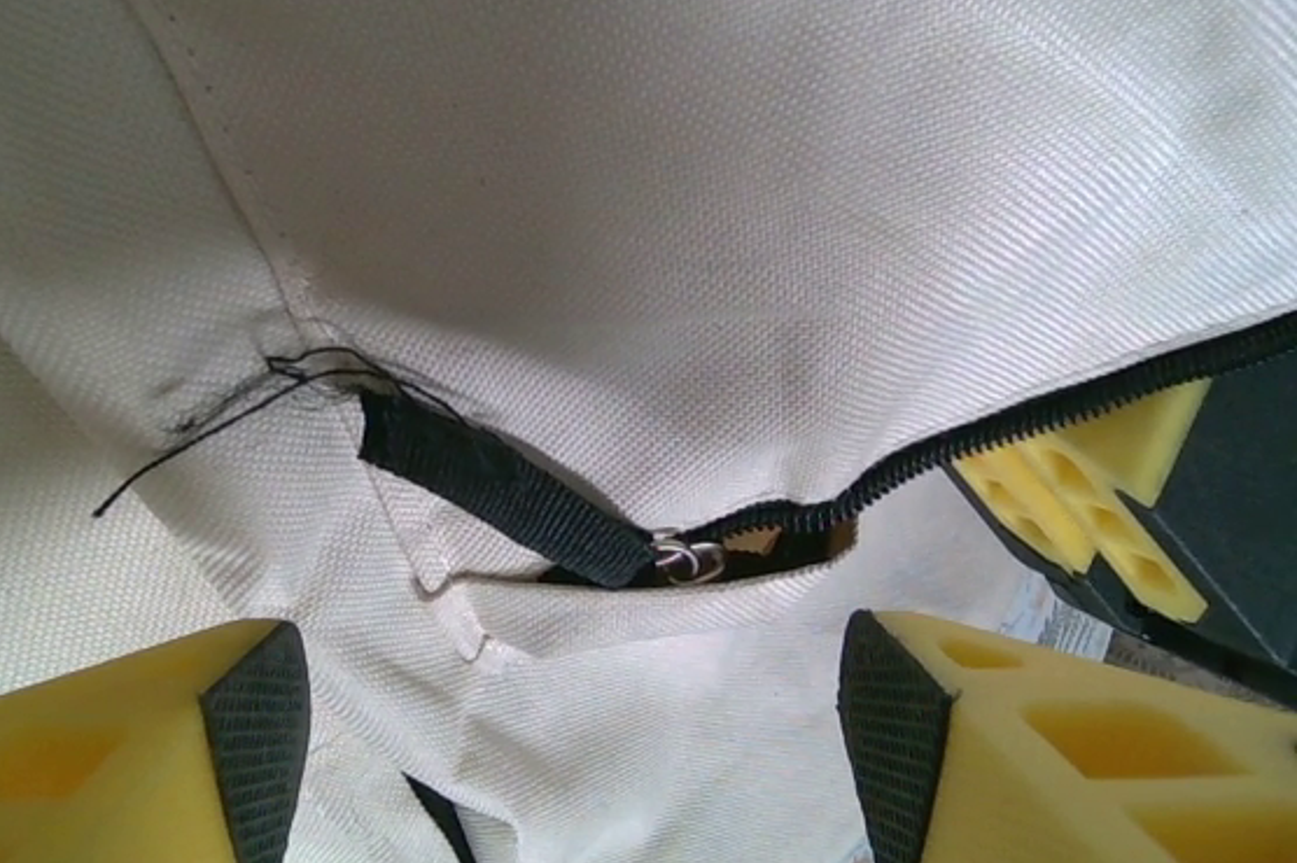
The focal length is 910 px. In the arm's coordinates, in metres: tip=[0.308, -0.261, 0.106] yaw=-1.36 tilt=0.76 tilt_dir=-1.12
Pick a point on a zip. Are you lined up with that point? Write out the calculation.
Zip: at (1018, 428)
Going straight down, the gripper lands at: (398, 536)
Offset right in the picture ≈ 0.078 m
Offset up in the picture ≈ 0.005 m
Picture right, in the arm's axes = (cos(yaw), sin(yaw)) = (cos(-1.36), sin(-1.36)) = (0.209, -0.978)
Picture up, in the arm's axes = (-sin(yaw), cos(yaw)) = (0.978, 0.209)
Move = offset right × picture right + offset up × picture up = 0.078 × (0.209, -0.978) + 0.005 × (0.978, 0.209) = (0.021, -0.075) m
Target = tip + move = (0.308, -0.261) + (0.021, -0.075) = (0.329, -0.336) m
Distance to move = √(0.021² + (-0.075)²) = 0.078 m
Lined up (within 0.02 m)? 0.078 ≥ 0.02, so no
